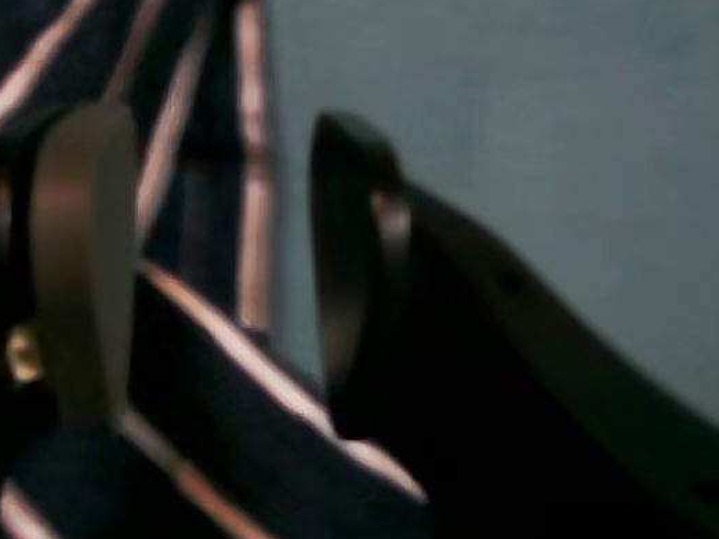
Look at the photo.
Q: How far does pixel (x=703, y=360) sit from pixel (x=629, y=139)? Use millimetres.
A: 47 millimeters.
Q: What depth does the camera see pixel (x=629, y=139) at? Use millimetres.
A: 172 millimeters.
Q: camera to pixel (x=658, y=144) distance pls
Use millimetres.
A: 172 millimeters.
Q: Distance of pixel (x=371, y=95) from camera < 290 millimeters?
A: Yes.
